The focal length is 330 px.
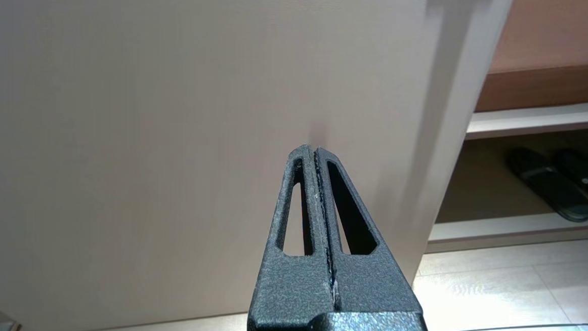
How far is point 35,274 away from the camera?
640 millimetres

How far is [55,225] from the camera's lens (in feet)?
1.779

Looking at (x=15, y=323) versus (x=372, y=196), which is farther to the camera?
(x=15, y=323)

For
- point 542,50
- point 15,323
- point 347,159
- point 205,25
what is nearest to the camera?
point 205,25

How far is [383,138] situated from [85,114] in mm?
408

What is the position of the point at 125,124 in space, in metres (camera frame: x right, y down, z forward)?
(-0.224, -0.054, 0.428)

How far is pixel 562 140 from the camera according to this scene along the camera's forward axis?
105.0cm

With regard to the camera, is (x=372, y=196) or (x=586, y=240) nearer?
(x=372, y=196)

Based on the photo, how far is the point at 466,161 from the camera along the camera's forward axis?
1018 mm

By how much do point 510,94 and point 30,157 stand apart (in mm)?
804

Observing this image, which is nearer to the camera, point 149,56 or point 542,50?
point 149,56

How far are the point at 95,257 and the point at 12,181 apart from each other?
0.217 meters

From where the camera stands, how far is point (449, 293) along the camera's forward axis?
0.798 metres

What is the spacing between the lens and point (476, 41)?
1.332ft

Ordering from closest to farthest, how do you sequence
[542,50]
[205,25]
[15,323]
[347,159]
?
[205,25], [347,159], [542,50], [15,323]

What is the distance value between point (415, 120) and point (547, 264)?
68.0 centimetres

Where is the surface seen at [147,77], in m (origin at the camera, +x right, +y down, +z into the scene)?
(-0.176, -0.105, 0.389)

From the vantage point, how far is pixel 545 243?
88.6 centimetres

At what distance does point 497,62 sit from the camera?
1.937 feet

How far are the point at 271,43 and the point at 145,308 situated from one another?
27.96 inches

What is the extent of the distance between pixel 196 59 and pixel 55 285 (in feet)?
2.029

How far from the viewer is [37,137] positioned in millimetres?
426

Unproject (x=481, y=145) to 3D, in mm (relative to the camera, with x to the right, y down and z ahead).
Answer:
(598, -63, 1064)
